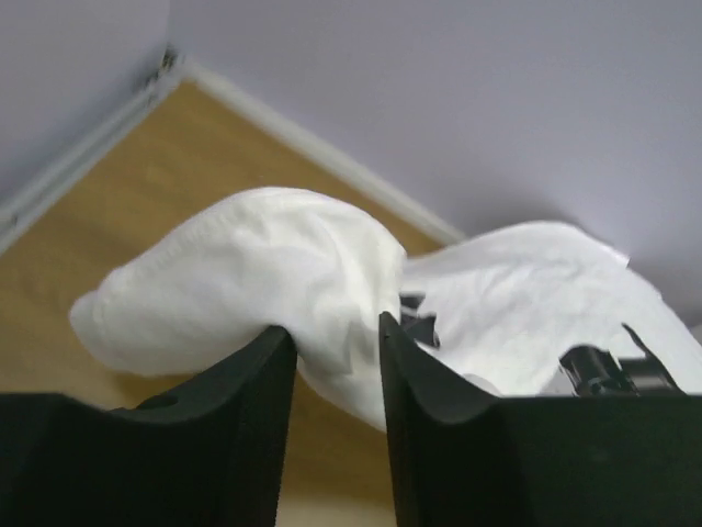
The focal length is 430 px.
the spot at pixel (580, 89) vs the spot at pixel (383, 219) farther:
The spot at pixel (383, 219)
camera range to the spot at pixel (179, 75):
0.53 m
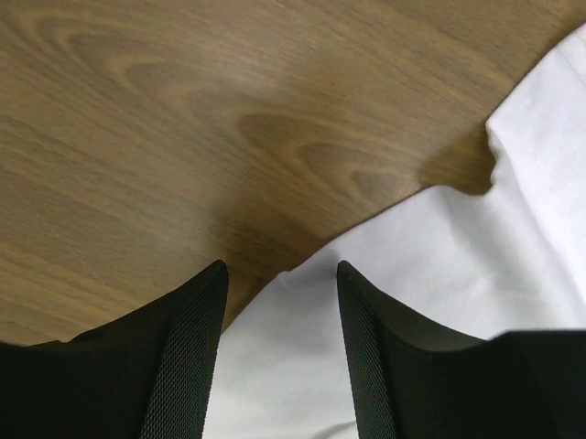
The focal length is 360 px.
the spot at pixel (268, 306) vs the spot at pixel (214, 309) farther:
The spot at pixel (268, 306)
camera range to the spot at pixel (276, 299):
0.16 m
